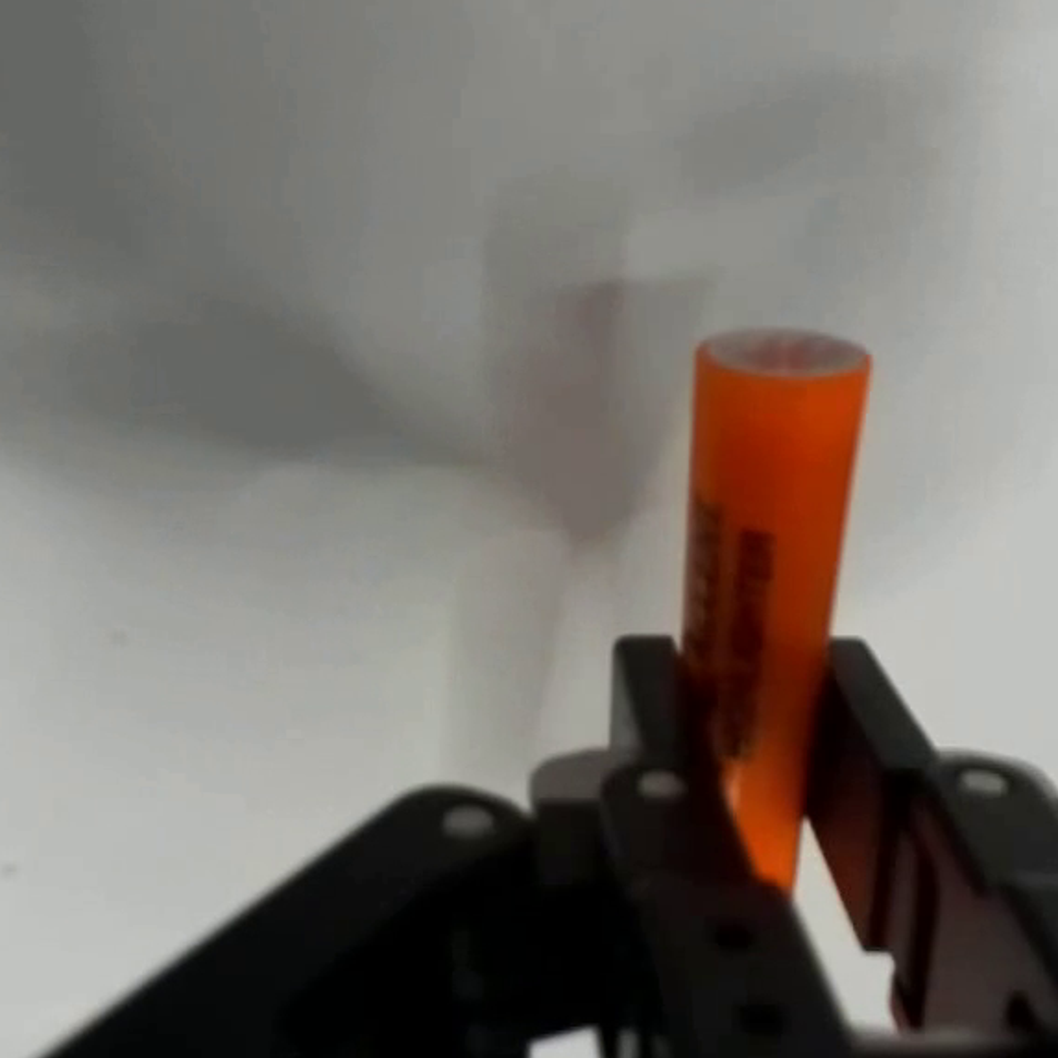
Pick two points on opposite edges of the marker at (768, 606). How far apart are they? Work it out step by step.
True span ~ 1.6 cm
Opposite edges: (686, 595), (831, 615)
Span in pixels = sqrt((831 - 686)**2 + (615 - 595)**2) = 146 px
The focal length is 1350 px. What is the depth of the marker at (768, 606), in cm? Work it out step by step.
Depth = focal length * true span / span in pixels = 1350 * 1.6 / 146 = 14.8 cm
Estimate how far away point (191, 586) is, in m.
0.197
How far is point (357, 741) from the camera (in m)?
0.223
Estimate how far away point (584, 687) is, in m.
0.227
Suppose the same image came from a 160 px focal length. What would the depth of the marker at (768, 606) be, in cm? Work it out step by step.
Depth = focal length * true span / span in pixels = 160 * 1.6 / 146 = 1.8 cm
